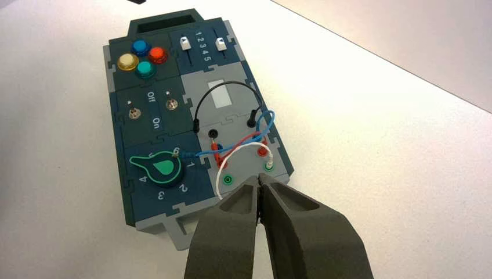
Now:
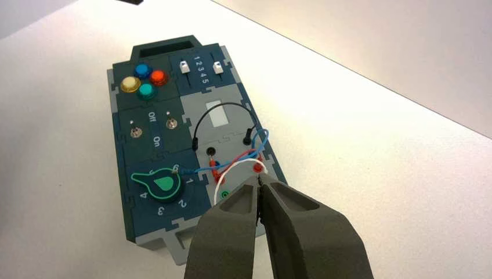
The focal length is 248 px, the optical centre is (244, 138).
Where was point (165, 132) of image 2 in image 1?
[165, 113]
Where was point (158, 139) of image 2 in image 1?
[157, 120]
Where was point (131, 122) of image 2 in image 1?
[129, 102]
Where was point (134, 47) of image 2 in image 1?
[131, 21]
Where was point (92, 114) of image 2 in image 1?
[90, 94]
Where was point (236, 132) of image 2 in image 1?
[240, 113]
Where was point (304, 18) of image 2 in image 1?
out of view
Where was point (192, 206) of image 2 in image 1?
[193, 190]
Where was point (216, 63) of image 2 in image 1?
[218, 39]
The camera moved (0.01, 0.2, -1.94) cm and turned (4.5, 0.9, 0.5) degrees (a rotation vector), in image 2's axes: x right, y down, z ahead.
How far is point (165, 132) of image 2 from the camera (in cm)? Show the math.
Same point in image 1: (165, 113)
Lens distortion: small
With the camera's turn undone = (165, 113) rotated by (-4.5, -0.9, -0.5) degrees = (161, 133)
Disparity in x = 161 - 165 = -4 px, too small to triangulate
Depth ~ 37.4 cm
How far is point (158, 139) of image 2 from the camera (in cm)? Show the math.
Same point in image 1: (157, 120)
Lens distortion: small
With the camera's turn undone = (157, 120) rotated by (-4.5, -0.9, -0.5) degrees = (153, 140)
Disparity in x = 153 - 158 = -5 px, too small to triangulate
Depth ~ 36.7 cm
